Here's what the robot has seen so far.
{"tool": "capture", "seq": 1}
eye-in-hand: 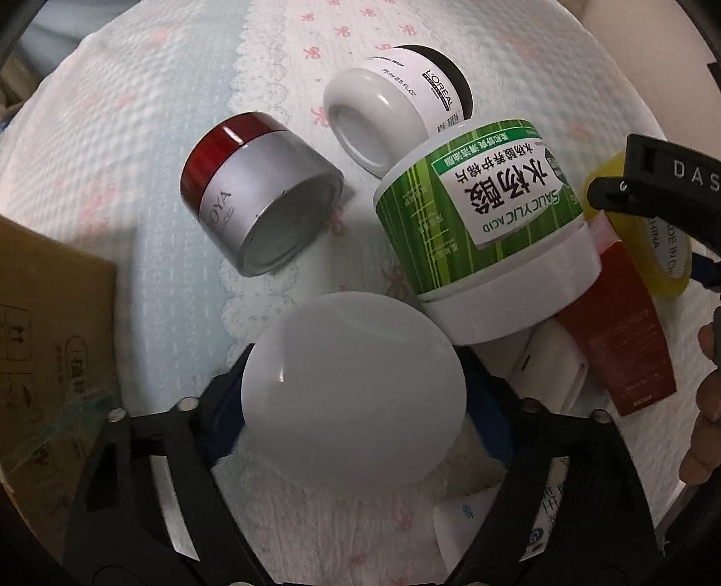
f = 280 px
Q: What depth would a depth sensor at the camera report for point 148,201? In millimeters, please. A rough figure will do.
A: 119 mm
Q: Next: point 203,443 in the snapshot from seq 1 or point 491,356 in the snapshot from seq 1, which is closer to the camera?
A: point 203,443 in the snapshot from seq 1
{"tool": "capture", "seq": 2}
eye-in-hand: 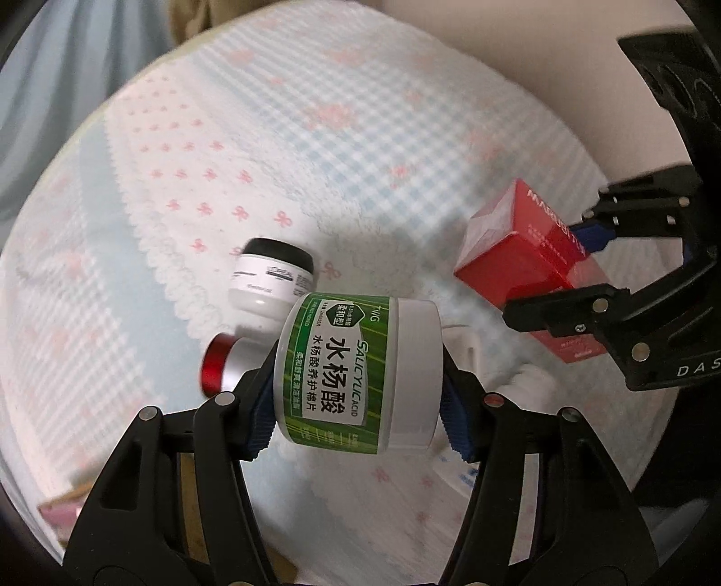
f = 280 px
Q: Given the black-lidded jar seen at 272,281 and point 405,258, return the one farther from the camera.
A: point 405,258
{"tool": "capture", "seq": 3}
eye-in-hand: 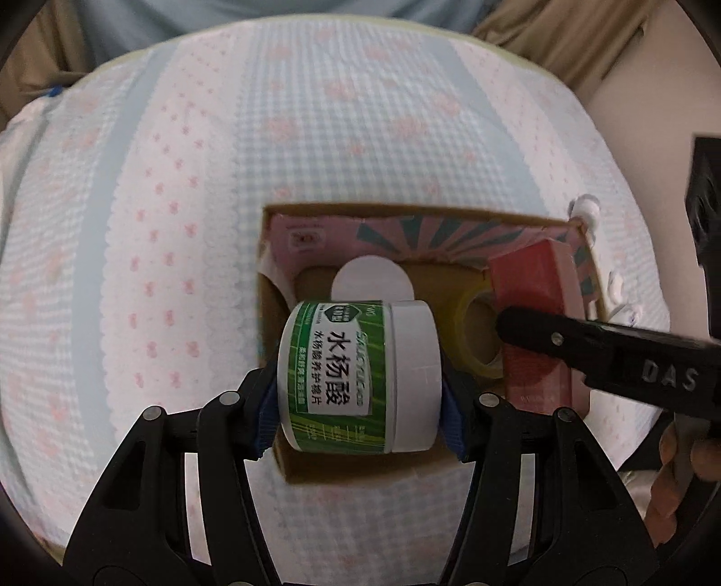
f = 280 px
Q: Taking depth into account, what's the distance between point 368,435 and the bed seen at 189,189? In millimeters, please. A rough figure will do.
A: 330 mm
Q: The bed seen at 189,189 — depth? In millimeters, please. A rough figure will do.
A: 279 mm
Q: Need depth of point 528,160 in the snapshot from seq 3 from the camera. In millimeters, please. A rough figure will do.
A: 404 mm
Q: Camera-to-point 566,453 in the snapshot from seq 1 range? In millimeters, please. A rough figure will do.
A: 58 mm
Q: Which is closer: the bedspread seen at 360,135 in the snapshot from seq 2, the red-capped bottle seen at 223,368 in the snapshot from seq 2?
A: the red-capped bottle
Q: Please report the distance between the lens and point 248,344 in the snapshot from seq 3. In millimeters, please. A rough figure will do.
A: 247 mm
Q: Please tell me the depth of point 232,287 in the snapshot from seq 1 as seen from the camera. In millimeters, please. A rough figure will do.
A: 113 mm
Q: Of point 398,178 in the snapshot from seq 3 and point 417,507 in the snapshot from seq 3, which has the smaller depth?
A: point 417,507 in the snapshot from seq 3
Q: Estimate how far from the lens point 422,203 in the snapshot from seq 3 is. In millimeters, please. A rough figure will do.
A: 328 mm
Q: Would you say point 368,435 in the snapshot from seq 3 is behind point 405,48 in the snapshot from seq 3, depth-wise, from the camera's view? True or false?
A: false
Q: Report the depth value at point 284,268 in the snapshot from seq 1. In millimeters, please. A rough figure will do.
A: 117 mm
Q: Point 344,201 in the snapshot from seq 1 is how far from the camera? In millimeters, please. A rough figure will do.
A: 127 mm
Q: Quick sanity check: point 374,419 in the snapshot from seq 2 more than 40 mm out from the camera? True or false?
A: true
